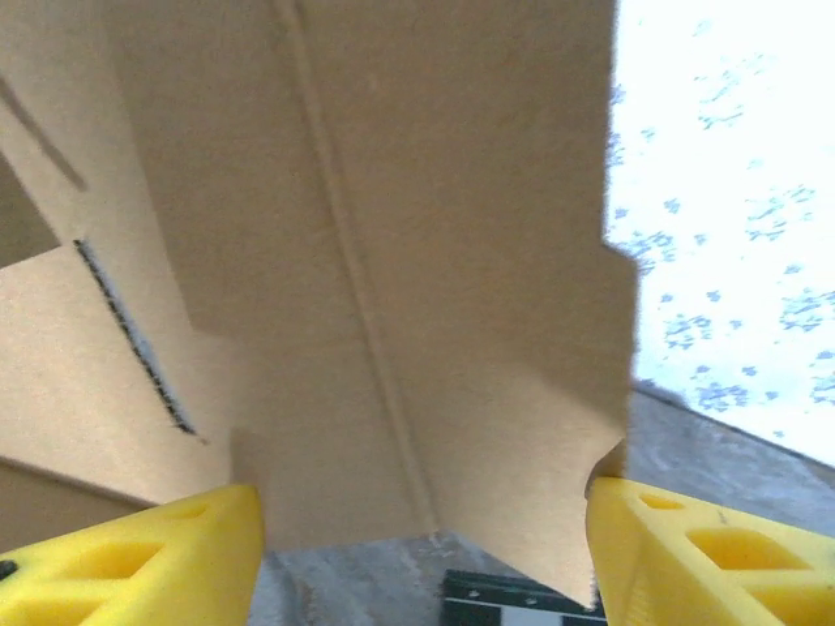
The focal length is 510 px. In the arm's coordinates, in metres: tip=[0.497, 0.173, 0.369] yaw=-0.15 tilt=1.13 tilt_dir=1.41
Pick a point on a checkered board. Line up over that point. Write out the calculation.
Checkered board: pixel (476, 599)
Where the gripper would land: below the image
Offset right in the image ≈ 0.045 m
Offset up in the image ≈ 0.039 m
Image right, in the arm's axes = (cos(yaw), sin(yaw)) = (cos(-0.15), sin(-0.15)) = (0.989, -0.149)
Image up, in the arm's axes = (-sin(yaw), cos(yaw)) = (0.149, 0.989)
Move = offset right × image right + offset up × image up = 0.045 × (0.989, -0.149) + 0.039 × (0.149, 0.989) = (0.050, 0.032) m
Target = tip + move = (0.497, 0.173) + (0.050, 0.032) = (0.547, 0.205) m
Distance to move = √(0.050² + 0.032²) = 0.059 m
Lined up to begin with (within 0.02 m)? 0.059 ≥ 0.02, so no
